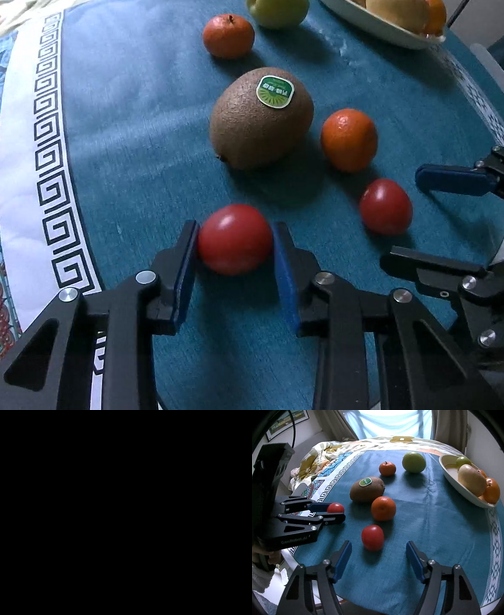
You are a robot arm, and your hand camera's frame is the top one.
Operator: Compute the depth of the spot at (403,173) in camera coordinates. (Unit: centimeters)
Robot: about 16.1 centimeters
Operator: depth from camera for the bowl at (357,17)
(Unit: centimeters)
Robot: about 19.2 centimeters
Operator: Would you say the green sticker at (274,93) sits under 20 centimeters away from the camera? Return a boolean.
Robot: true
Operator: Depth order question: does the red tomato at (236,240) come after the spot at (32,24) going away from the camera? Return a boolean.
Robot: false
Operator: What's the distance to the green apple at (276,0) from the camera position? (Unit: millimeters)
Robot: about 157 millimeters
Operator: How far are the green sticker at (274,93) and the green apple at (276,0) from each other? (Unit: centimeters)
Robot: about 10.7 centimeters
